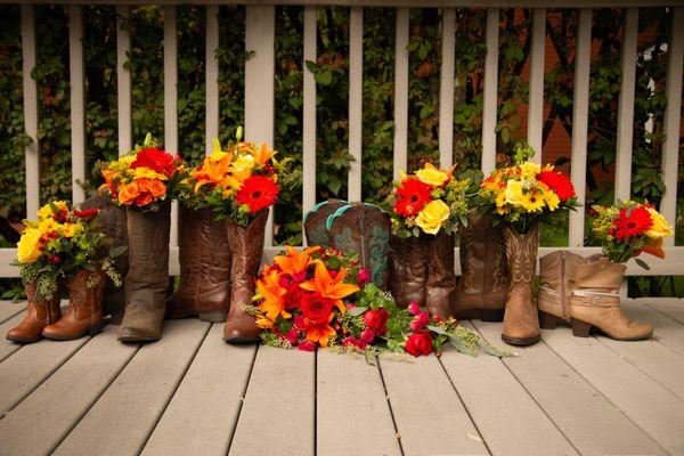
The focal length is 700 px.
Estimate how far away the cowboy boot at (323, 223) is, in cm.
290.0
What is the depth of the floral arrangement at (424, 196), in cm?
264.5
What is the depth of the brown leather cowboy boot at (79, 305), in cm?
260.0
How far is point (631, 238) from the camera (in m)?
2.64
